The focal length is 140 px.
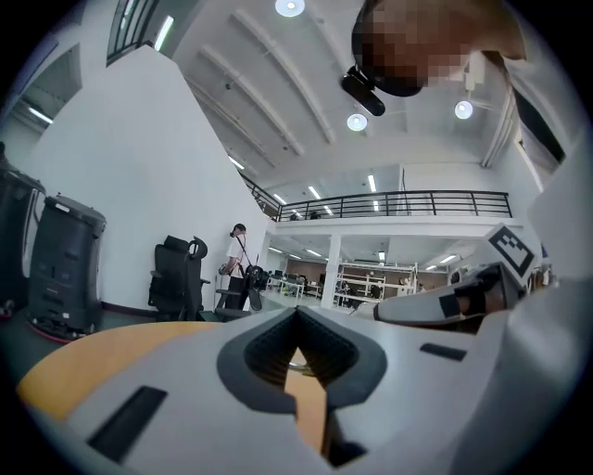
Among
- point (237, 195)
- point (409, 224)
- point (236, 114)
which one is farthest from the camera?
point (236, 114)

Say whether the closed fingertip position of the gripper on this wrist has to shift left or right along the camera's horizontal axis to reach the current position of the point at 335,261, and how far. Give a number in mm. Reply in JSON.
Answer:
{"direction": "right", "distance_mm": 1144}

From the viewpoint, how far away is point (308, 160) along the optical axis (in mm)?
6050

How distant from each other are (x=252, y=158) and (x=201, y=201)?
19.471 ft

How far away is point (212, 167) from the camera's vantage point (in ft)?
6.539

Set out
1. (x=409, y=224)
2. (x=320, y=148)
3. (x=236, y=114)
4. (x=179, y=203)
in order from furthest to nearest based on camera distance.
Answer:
1. (x=320, y=148)
2. (x=236, y=114)
3. (x=409, y=224)
4. (x=179, y=203)

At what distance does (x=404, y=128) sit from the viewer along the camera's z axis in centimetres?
360.5

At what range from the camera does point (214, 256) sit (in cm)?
212.4

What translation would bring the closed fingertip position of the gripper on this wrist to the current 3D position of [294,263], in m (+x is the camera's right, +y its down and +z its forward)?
(-0.147, 1.467, 8.283)

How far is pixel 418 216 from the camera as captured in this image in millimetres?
3039

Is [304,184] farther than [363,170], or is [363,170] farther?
[304,184]

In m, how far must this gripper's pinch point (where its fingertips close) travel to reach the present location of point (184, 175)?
2.437

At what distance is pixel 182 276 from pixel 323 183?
272.84 inches

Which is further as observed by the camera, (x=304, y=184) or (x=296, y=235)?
(x=304, y=184)

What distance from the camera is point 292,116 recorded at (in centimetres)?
441.2

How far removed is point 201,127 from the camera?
167.8 centimetres

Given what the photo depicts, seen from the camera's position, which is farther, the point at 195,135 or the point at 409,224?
the point at 409,224

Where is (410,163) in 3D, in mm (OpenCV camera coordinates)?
(4236, -2761, 3917)

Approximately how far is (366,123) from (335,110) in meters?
1.885

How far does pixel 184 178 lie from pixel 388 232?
4.624 metres

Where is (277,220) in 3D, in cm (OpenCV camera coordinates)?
(-83.5, -78.8, 604.7)

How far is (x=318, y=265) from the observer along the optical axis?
25.968ft

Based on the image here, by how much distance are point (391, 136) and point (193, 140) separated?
6376 millimetres

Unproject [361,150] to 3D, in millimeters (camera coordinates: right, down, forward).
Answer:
(2638, -3536, 4771)

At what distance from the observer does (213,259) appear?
82.79 inches

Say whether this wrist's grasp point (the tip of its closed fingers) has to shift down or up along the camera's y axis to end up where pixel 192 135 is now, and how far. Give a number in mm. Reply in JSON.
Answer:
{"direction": "up", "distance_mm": 1668}

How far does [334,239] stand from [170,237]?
3946mm
